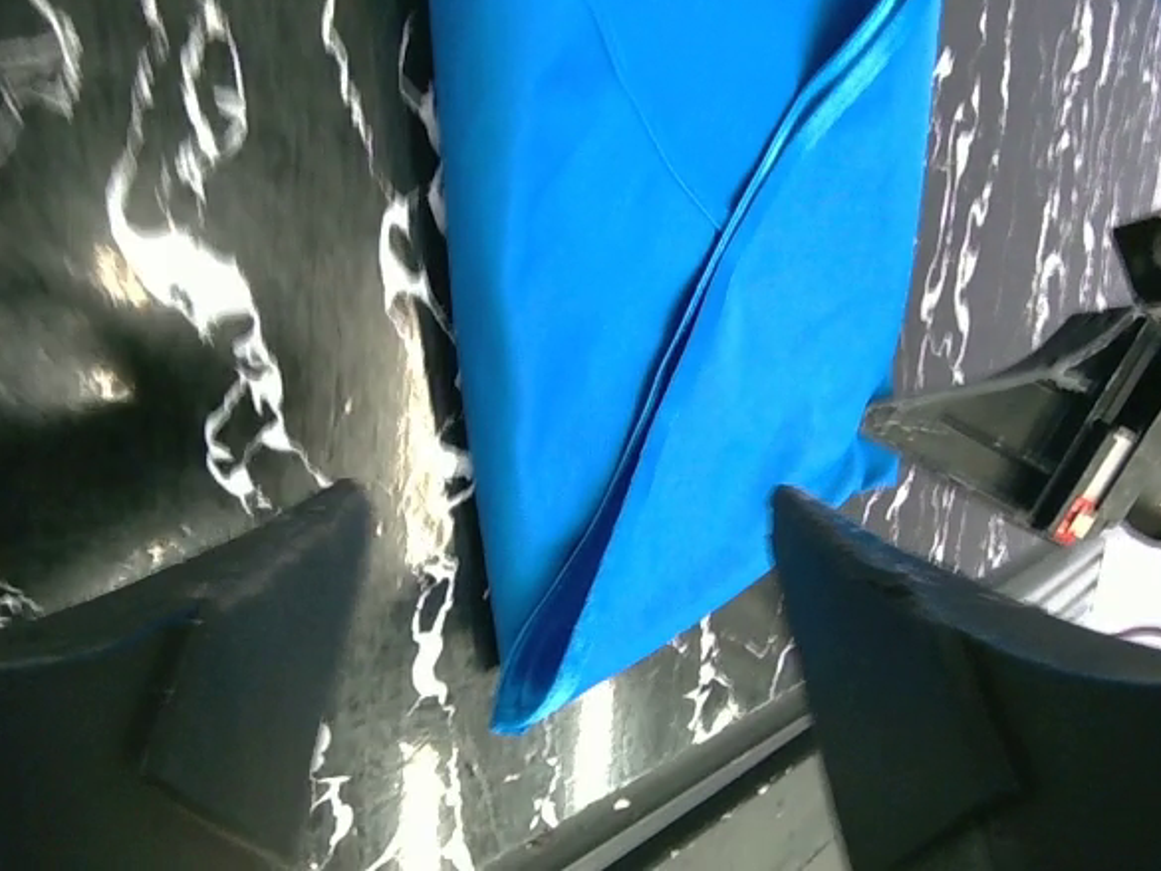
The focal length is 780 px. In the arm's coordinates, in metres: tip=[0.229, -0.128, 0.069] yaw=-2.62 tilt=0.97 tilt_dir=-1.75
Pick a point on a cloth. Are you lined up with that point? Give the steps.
Cloth: at (687, 102)
Where the gripper would land if lowered straight down: (408, 445)
Offset right in the picture ≈ 0.090 m
Offset up in the picture ≈ 0.092 m
Picture right, in the arm's axes = (cos(yaw), sin(yaw)) = (cos(-2.62), sin(-2.62)) = (-0.867, -0.498)
Picture up, in the arm's axes = (-sin(yaw), cos(yaw)) = (0.498, -0.867)
Move = offset right × picture right + offset up × picture up = 0.090 × (-0.867, -0.498) + 0.092 × (0.498, -0.867) = (-0.032, -0.125) m
Target = tip + move = (0.229, -0.128) + (-0.032, -0.125) = (0.197, -0.253) m
Distance to move = √((-0.032)² + (-0.125)²) = 0.129 m
Lined up (within 0.02 m)? 0.129 ≥ 0.02, so no
